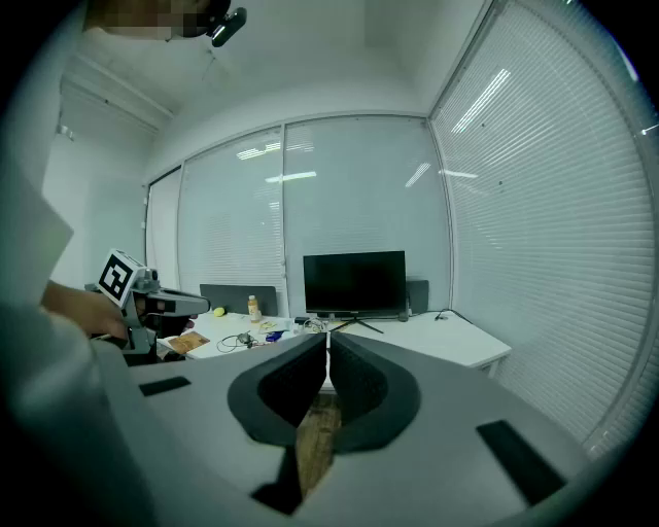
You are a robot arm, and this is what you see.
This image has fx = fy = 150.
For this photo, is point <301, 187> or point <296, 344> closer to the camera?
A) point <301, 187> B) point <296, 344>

B

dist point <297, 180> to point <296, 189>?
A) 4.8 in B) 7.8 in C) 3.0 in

C

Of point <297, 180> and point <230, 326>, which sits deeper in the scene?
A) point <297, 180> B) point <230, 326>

A

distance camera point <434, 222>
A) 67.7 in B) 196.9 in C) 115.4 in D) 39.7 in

D

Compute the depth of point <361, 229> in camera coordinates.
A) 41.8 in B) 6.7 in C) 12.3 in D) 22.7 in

A

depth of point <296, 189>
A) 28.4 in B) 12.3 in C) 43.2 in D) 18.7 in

C

